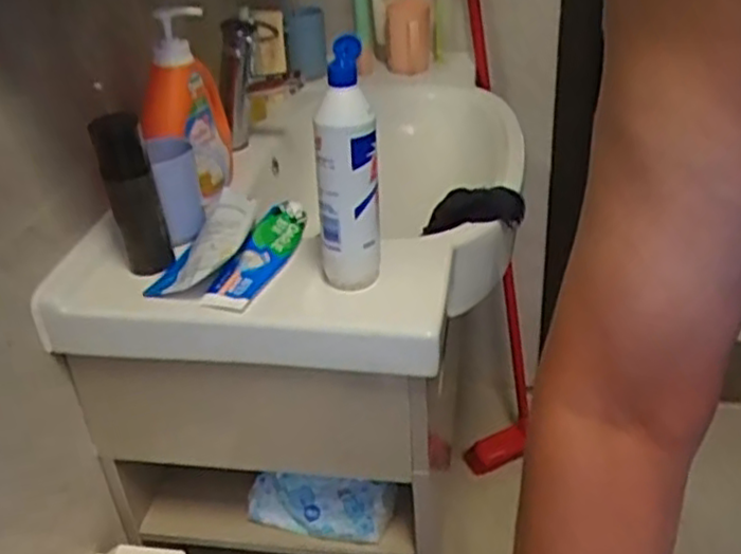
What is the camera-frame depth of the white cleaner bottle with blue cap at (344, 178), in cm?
73.7
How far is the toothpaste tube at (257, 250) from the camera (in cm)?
81.5
